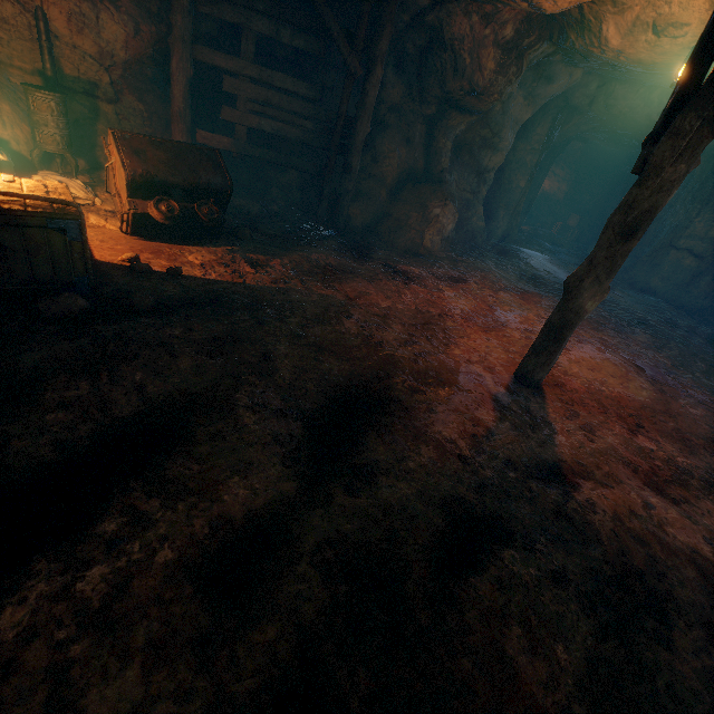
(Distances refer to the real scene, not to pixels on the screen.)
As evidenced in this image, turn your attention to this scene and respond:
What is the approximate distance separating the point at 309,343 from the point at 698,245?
14.0 m

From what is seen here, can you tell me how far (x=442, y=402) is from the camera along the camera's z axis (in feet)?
12.9

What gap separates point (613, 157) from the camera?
18.7 m

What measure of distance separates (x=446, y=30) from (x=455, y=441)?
844cm

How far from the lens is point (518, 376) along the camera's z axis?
479 centimetres

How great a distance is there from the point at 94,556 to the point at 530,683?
232cm

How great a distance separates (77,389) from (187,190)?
3.82 m

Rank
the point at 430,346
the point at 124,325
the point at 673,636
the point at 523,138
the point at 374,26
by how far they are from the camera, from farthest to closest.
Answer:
the point at 523,138
the point at 374,26
the point at 430,346
the point at 124,325
the point at 673,636

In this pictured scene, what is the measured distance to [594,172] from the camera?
1927 centimetres

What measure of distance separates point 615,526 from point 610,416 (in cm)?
217

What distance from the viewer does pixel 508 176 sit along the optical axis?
492 inches

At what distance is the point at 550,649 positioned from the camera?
1975mm

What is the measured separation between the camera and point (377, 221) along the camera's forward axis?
29.7 ft

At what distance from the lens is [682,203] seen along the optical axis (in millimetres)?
12234

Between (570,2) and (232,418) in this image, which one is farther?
(570,2)

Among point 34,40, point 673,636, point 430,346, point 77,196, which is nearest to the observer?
point 673,636

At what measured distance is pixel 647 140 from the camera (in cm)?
363

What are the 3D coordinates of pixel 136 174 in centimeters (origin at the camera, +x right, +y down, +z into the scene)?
(-294, -243, 476)

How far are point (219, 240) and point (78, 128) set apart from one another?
12.9ft

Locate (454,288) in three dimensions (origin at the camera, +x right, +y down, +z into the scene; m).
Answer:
(1.95, -1.37, 7.14)

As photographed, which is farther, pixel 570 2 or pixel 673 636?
pixel 570 2

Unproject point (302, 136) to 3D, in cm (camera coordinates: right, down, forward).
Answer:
(-114, -466, 754)
